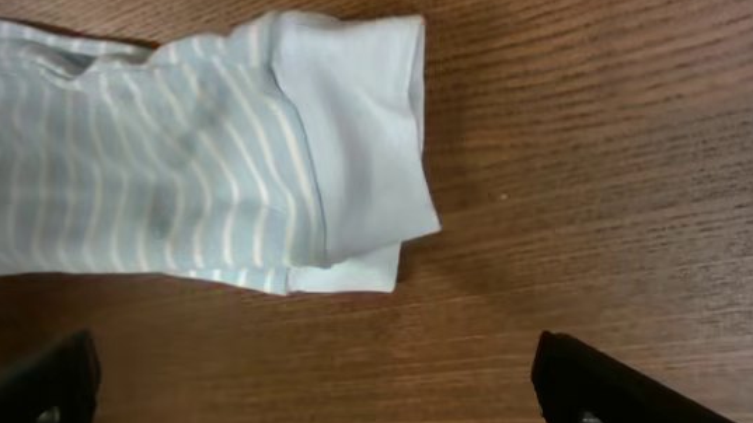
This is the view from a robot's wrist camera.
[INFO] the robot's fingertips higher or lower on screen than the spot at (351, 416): higher
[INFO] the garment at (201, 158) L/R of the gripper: left
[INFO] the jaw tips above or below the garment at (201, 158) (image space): below
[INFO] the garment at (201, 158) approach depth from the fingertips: 7.3 cm
